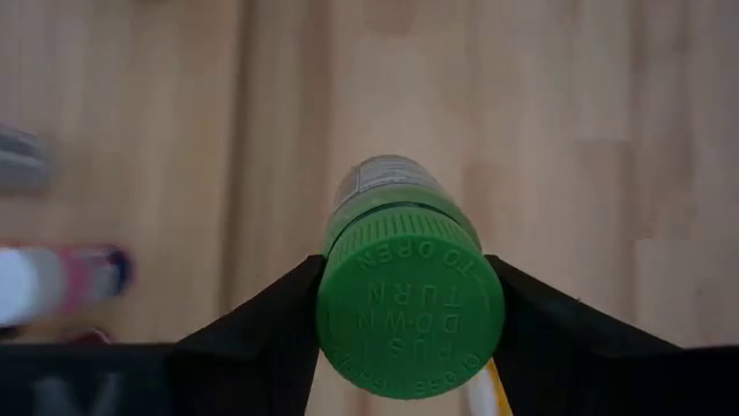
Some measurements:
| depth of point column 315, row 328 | 9.0 centimetres |
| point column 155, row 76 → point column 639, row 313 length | 40.9 centimetres |
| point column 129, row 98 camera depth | 26.0 centimetres |
